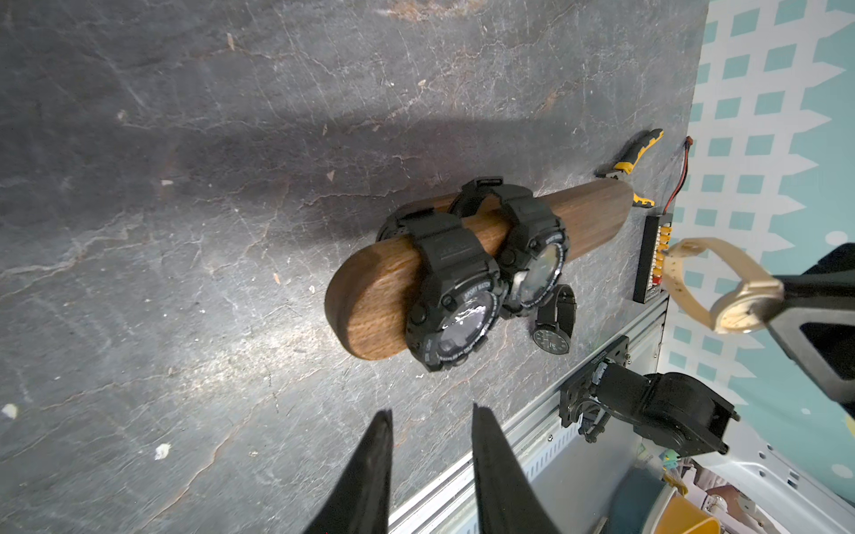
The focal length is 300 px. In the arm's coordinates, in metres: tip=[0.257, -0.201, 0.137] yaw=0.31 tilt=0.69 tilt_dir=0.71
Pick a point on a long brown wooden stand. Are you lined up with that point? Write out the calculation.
Long brown wooden stand: at (372, 290)
Spot straight below the gripper: (314, 308)
Error right in the image: about -0.001 m
Error up in the image: about 0.034 m
Image right, in the arm's axes = (cos(yaw), sin(yaw)) = (cos(0.31), sin(0.31)) = (0.952, 0.305)
Image up, in the arm's axes = (-sin(yaw), cos(yaw)) = (-0.305, 0.952)
Move = error right * image right + error up * image up = -0.001 * (0.952, 0.305) + 0.034 * (-0.305, 0.952) = (-0.011, 0.032) m
Goal = tip + move = (0.257, -0.201) + (-0.011, 0.032) = (0.246, -0.169) m
Length of the move = sqrt((-0.011)^2 + 0.032^2) = 0.034 m
Lined up (within 0.02 m)? 0.034 >= 0.02, so no
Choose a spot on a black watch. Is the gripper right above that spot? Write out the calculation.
Black watch: at (532, 256)
Spot straight below the gripper: (314, 308)
Error right in the image: about 0.079 m
Error up in the image: about 0.039 m
Image right, in the arm's axes = (cos(yaw), sin(yaw)) = (cos(0.31), sin(0.31)) = (0.952, 0.305)
Image up, in the arm's axes = (-sin(yaw), cos(yaw)) = (-0.305, 0.952)
Move = error right * image right + error up * image up = 0.079 * (0.952, 0.305) + 0.039 * (-0.305, 0.952) = (0.063, 0.061) m
Goal = tip + move = (0.257, -0.201) + (0.063, 0.061) = (0.320, -0.140) m
Length of the move = sqrt(0.063^2 + 0.061^2) = 0.088 m
Lined up (within 0.02 m)? 0.088 >= 0.02, so no
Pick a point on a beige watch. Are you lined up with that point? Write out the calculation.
Beige watch: at (737, 312)
Spot straight below the gripper: (314, 308)
Error right in the image: about 0.191 m
Error up in the image: about 0.003 m
Image right, in the arm's axes = (cos(yaw), sin(yaw)) = (cos(0.31), sin(0.31)) = (0.952, 0.305)
Image up, in the arm's axes = (-sin(yaw), cos(yaw)) = (-0.305, 0.952)
Move = error right * image right + error up * image up = 0.191 * (0.952, 0.305) + 0.003 * (-0.305, 0.952) = (0.181, 0.061) m
Goal = tip + move = (0.257, -0.201) + (0.181, 0.061) = (0.438, -0.140) m
Length of the move = sqrt(0.181^2 + 0.061^2) = 0.191 m
Lined up (within 0.02 m)? 0.191 >= 0.02, so no
